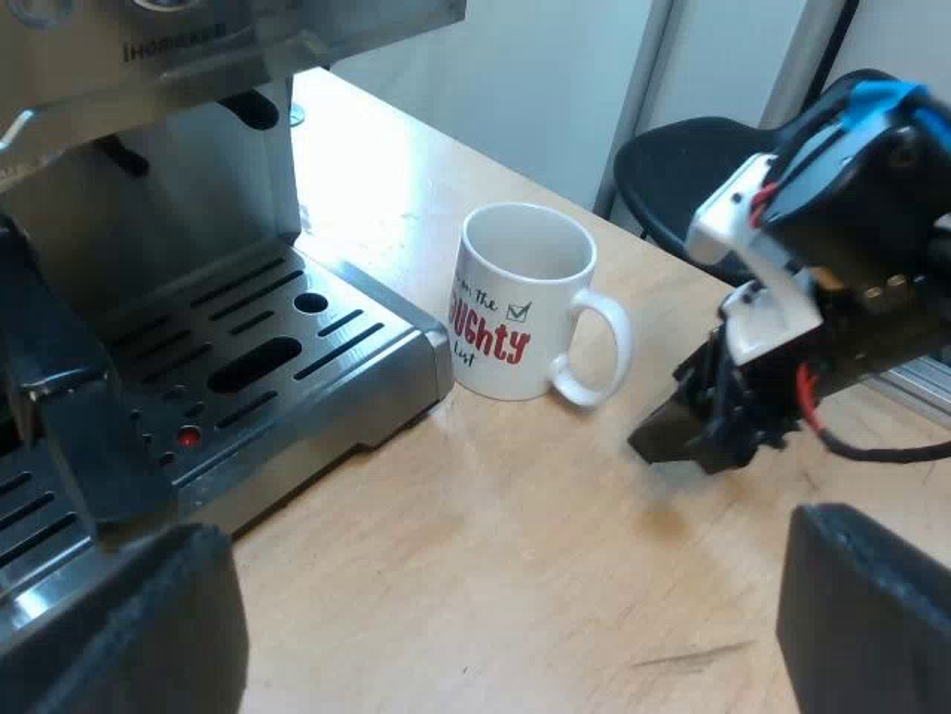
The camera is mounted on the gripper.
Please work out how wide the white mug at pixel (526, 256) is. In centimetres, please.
10.0 centimetres.
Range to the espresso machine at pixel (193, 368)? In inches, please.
17.6 inches.
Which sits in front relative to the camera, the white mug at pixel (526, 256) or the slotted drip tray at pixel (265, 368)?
The slotted drip tray.
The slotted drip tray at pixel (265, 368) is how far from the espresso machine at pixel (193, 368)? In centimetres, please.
3.6 centimetres.
